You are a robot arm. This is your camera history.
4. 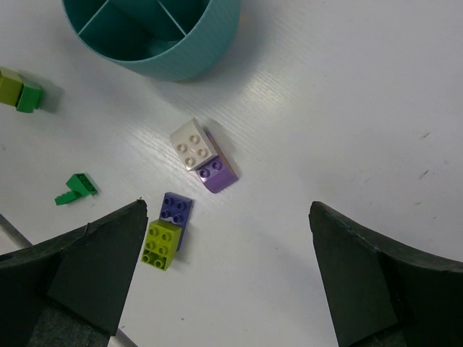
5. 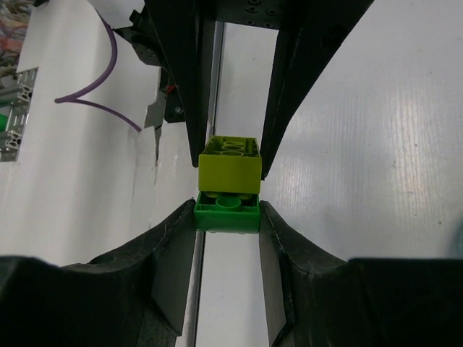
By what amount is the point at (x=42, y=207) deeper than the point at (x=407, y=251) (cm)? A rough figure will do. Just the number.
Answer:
28
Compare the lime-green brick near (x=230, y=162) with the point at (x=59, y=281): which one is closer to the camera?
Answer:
point at (x=59, y=281)
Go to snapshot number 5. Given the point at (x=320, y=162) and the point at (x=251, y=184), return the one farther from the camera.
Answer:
point at (x=320, y=162)
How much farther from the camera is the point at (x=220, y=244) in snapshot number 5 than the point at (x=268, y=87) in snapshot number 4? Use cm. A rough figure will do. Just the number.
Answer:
9
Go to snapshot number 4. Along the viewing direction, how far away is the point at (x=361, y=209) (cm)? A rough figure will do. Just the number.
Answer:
29
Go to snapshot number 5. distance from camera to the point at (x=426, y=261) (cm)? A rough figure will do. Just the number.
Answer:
3
